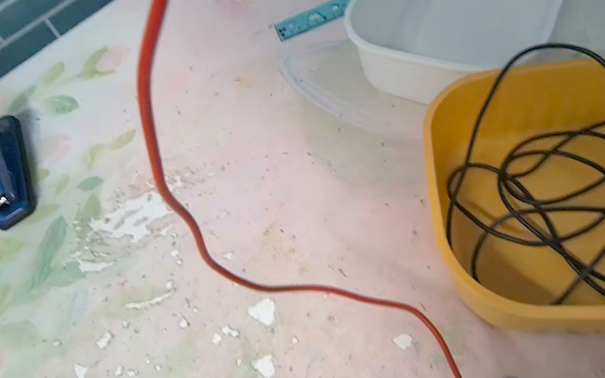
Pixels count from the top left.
Prompt: Compare the depth of the spot at column 545, row 334 and the spot at column 66, row 276; which is closer to the camera?
Response: The spot at column 545, row 334

Prompt: What distance separates the spot at column 16, row 107 from the camera?
Response: 53.7 cm

Prompt: Tell me how far it is between the spot at column 66, row 276 and the spot at column 545, row 334.
Response: 36.8 cm

Prompt: Quick one: the spot at column 140, row 355 nearer the lens than the spot at column 204, row 129? Yes or no?
Response: Yes

Prompt: Depth to the spot at column 433, row 245, please.
Response: 33.3 cm

Prompt: At what distance from the camera does the spot at column 316, row 82 appear?
Response: 44.4 cm

Prompt: Determine the distance from the spot at column 140, row 355 to the spot at column 433, row 245.
Response: 22.8 cm

